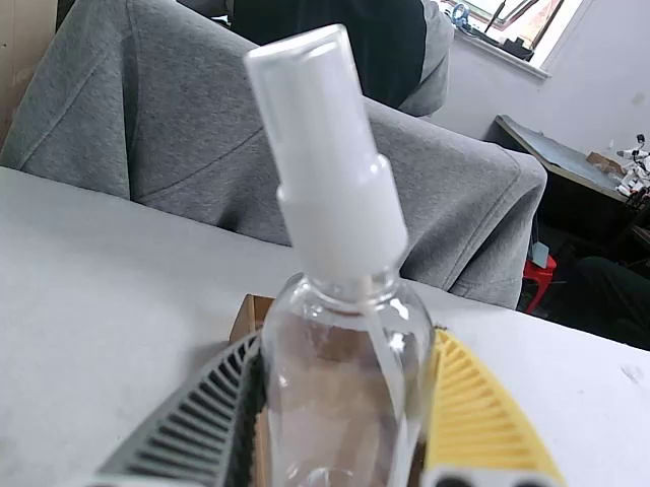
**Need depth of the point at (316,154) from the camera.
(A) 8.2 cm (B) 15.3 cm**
(A)

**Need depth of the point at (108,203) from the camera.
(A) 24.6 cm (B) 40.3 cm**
(B)

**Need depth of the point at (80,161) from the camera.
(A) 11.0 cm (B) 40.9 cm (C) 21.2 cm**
(B)

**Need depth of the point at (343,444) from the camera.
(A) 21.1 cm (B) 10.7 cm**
(B)

